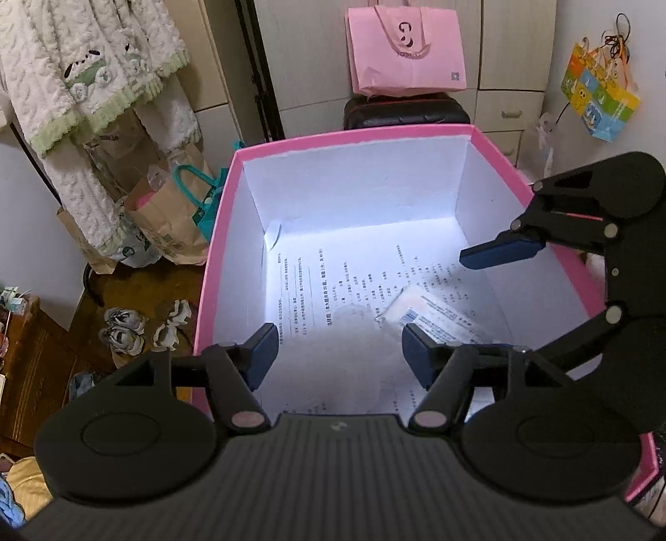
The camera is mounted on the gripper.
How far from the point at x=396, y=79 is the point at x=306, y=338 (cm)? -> 74.3 cm
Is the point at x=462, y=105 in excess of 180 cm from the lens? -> no
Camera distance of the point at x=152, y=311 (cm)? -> 105.9 cm
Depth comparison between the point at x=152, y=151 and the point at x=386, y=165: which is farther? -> the point at x=152, y=151
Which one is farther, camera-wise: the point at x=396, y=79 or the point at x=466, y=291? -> the point at x=396, y=79
